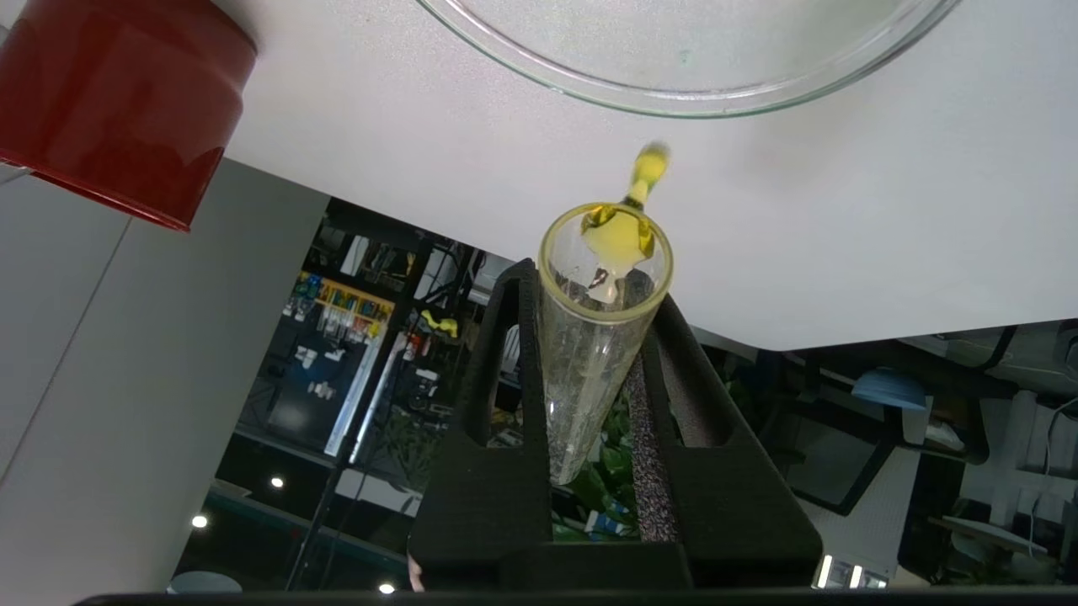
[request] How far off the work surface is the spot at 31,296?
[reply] Approx. 6.9 in
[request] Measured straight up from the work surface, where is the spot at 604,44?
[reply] Approx. 1.2 in
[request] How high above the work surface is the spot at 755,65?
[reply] Approx. 1.4 in
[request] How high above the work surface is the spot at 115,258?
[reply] Approx. 4.9 in
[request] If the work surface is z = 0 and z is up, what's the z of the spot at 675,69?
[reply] Approx. 1.4 in
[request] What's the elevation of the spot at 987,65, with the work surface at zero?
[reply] Approx. 0.0 in
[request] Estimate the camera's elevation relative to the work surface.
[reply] Approx. 4.1 in
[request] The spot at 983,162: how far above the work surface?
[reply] Approx. 0.0 in
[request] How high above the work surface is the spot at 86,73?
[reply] Approx. 2.1 in
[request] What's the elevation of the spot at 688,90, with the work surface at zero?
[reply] Approx. 1.5 in
